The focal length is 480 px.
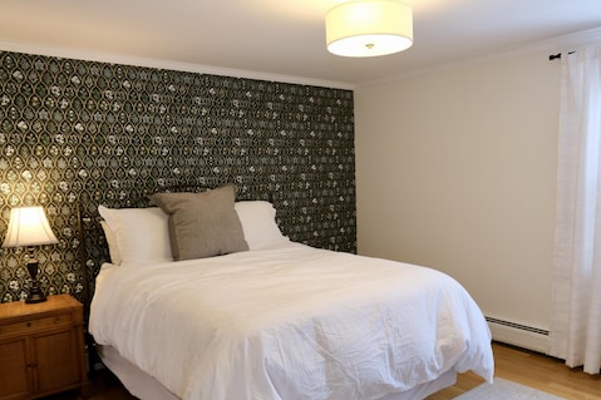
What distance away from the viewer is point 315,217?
4643 mm

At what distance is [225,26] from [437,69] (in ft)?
6.43

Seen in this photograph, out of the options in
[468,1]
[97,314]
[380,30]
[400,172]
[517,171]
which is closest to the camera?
[380,30]

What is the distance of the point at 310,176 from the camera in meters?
4.60

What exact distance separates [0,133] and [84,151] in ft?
1.60

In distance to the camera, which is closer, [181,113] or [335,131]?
[181,113]

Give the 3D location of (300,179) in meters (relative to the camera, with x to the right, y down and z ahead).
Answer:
(0.01, -0.19, 4.53)

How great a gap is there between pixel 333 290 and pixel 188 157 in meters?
2.04

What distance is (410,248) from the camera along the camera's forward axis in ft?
14.6

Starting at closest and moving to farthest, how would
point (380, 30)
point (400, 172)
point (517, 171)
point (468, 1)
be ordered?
point (380, 30) < point (468, 1) < point (517, 171) < point (400, 172)

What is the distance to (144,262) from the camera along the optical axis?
127 inches

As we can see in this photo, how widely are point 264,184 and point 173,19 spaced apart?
1783 mm

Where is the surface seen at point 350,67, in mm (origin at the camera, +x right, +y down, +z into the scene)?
(424, -1106, 4052)

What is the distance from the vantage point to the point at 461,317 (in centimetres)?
249

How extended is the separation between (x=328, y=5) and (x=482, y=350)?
6.66 feet

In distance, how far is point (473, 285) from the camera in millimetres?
3918

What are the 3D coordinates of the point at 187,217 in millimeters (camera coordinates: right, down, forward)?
(-756, 122, 3295)

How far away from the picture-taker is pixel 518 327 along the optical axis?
358 cm

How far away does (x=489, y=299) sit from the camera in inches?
150

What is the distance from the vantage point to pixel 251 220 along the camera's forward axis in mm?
3788

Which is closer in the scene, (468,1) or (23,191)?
(468,1)

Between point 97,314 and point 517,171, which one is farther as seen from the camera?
point 517,171

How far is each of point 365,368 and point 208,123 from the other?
2.55m
